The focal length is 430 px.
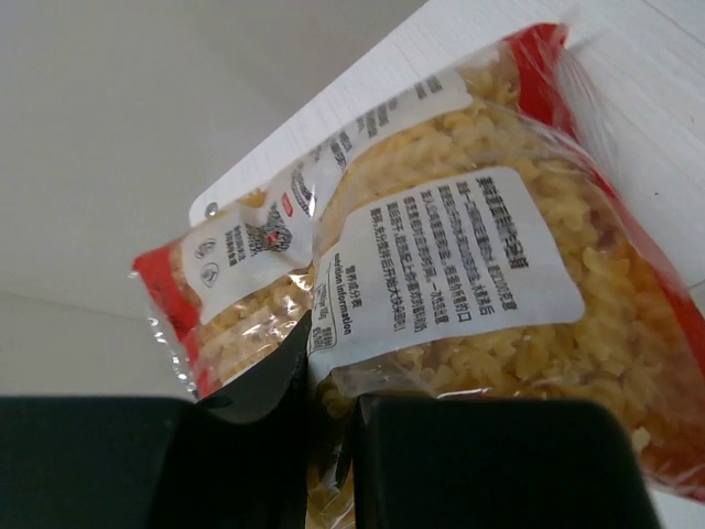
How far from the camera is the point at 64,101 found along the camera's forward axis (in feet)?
1.078

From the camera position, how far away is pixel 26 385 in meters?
0.469

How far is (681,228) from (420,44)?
0.160 meters

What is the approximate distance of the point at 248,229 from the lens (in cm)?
17.8

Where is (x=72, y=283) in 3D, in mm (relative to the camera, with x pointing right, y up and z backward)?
(-339, -18, -519)

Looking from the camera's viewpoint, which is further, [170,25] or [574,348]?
[170,25]

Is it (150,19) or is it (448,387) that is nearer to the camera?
(448,387)

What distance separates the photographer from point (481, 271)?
88 mm

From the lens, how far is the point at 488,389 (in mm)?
81

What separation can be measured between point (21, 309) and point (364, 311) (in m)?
0.572

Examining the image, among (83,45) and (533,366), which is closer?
(533,366)

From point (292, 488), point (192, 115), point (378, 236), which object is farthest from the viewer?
point (192, 115)

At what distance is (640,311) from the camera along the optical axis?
88mm

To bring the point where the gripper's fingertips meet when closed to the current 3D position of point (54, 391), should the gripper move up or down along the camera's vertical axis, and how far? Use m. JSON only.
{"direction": "down", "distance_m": 0.124}

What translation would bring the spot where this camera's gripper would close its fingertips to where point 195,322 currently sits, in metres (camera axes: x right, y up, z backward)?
(-0.058, -0.005, -0.026)

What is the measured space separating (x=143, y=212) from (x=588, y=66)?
42.2cm

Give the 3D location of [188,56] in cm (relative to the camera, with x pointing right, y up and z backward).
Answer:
(-12.6, 16.3, -33.0)

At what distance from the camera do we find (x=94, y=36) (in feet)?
0.975

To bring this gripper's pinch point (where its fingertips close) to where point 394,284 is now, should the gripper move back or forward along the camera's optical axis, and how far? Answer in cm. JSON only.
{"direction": "back", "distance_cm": 5.9}

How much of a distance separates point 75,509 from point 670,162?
192 mm

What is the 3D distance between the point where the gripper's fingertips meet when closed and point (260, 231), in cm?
5.1

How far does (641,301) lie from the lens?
0.291 feet

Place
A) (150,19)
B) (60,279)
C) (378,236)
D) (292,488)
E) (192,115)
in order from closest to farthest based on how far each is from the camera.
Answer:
(292,488) → (378,236) → (150,19) → (192,115) → (60,279)

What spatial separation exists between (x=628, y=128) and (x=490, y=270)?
0.405 feet

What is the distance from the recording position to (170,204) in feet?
1.504

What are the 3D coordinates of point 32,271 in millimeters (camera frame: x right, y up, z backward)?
(-357, -3, -477)

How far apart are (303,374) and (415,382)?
2.4cm
